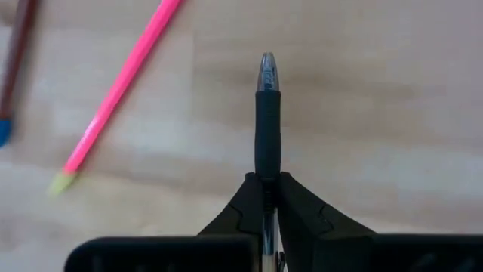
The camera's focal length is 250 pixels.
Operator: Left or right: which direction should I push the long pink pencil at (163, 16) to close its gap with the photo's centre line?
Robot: right
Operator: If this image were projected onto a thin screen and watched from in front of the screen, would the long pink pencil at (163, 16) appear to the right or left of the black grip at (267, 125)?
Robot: left
